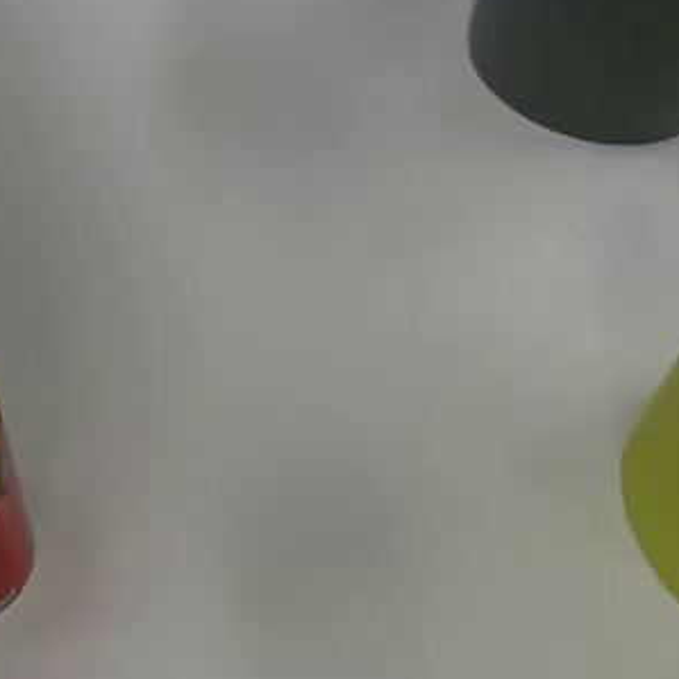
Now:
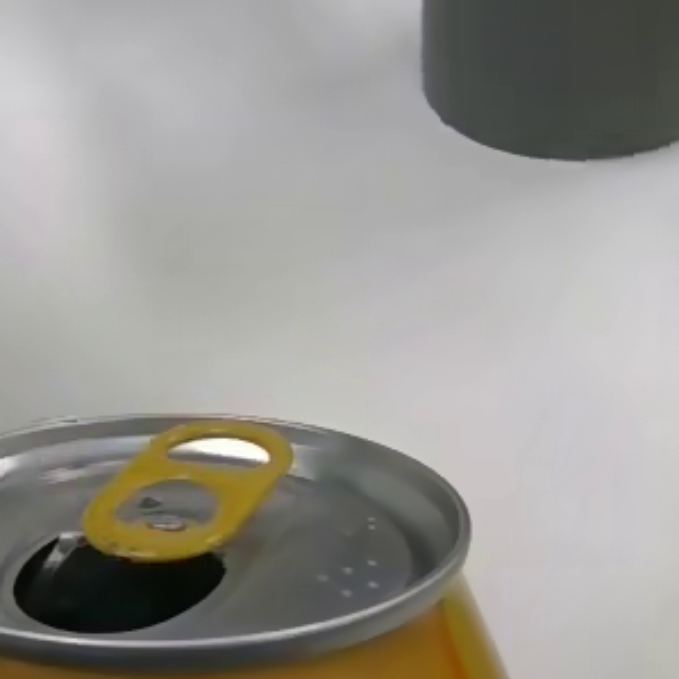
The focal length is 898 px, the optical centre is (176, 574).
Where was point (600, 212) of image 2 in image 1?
[556, 183]
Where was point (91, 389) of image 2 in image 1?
[100, 187]
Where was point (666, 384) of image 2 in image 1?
[532, 331]
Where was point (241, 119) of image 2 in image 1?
[312, 0]
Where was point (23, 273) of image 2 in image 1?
[80, 73]
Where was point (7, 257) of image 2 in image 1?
[72, 55]
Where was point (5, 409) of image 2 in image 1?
[27, 181]
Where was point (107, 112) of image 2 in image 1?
out of view
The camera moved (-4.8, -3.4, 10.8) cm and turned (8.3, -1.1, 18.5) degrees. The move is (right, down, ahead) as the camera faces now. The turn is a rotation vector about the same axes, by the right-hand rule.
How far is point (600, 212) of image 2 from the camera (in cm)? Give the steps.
In image 1: (556, 183)
Lens distortion: too large to triangulate
Estimated depth ≈ 42.6 cm
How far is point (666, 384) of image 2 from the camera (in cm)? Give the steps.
In image 1: (532, 331)
Lens distortion: small
Without the rotation = (532, 331) rotated by (-8.3, 1.1, -18.5) degrees = (466, 364)
Parallax in x = 466 - 666 = -200 px
Pixels from centre = 466 - 176 = 290 px
Depth = (focal length · move right - pixels from centre · move ahead) / parallax = (898 · (-4.8) - 290 · 10.8) / (-200) = (-4310.4 - 3132) / (-200) = -7442.4 / (-200) = 37.2 cm
